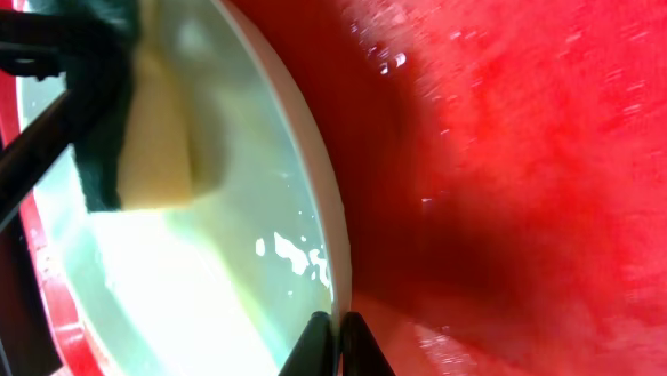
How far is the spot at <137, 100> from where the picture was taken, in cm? about 11.9 cm
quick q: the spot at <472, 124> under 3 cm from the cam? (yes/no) no
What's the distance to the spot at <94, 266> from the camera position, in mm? about 177 mm
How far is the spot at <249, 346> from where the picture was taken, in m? about 0.136 m
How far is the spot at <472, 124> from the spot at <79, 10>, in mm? about 118 mm
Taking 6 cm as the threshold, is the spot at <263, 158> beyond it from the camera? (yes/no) yes
